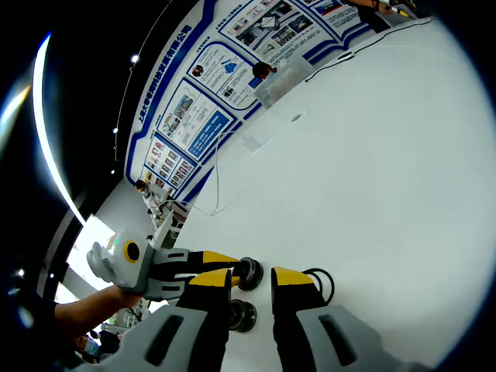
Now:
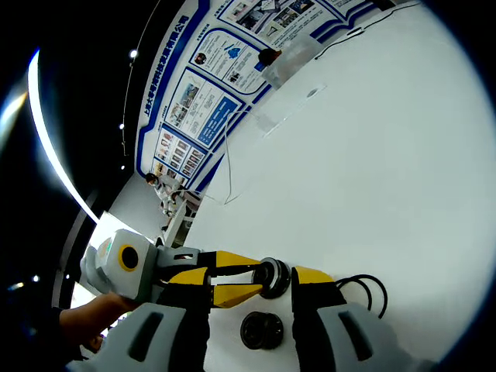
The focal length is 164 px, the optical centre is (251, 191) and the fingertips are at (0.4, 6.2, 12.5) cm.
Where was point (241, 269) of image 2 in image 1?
[223, 265]
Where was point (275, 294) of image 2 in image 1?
[250, 286]
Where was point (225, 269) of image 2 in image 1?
[209, 264]
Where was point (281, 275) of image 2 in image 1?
[255, 271]
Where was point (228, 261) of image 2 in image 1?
[212, 259]
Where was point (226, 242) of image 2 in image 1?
[213, 247]
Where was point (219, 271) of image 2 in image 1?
[205, 266]
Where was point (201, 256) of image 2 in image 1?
[191, 254]
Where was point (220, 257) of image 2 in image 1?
[206, 256]
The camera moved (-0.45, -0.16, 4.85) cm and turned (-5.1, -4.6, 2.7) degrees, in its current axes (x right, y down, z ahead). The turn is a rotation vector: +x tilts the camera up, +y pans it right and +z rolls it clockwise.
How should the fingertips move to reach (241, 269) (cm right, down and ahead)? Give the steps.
Match in image 1: (223, 265)
Lens distortion: too large to triangulate
Estimated depth ≈ 16.0 cm
Right of the camera ≈ -1.1 cm
Down from the camera ≈ 8.2 cm
Offset = (right, down, depth) - fingertips = (-1.1, 8.2, 16.0) - (0.4, 6.2, 12.5) = (-1.5, 2.0, 3.5) cm
Would closing now pinch that exact spot? no
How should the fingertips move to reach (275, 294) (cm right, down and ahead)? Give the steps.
Match in image 1: (250, 286)
Lens distortion: large, but it mostly cancels out here
With the camera's turn undone = (250, 286) rotated by (5.1, 4.6, -2.7) degrees = (267, 267)
Disparity in y = 267 - 294 = -27 px
Pixels from centre = 267 - 191 = 76 px
Depth = (focal length * move down - pixels from centre * move ahead) / disparity = (164 * (-0.16) - 76 * 4.85) / (-27) = (-26.24 - 368.6) / (-27) = -394.84 / (-27) = 14.6 cm
Right of the camera ≈ 2.5 cm
Down from the camera ≈ 10.7 cm
Offset = (right, down, depth) - fingertips = (2.5, 10.7, 14.6) - (0.4, 6.2, 12.5) = (2.1, 4.5, 2.1) cm
Would closing now pinch that exact spot? no
